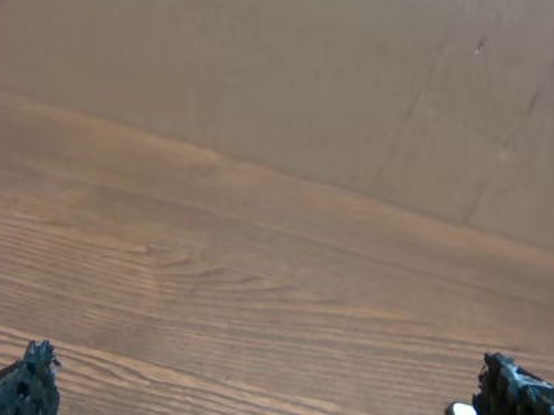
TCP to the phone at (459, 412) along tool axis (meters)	0.160
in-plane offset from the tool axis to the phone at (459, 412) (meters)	0.137 to the right and 0.195 down
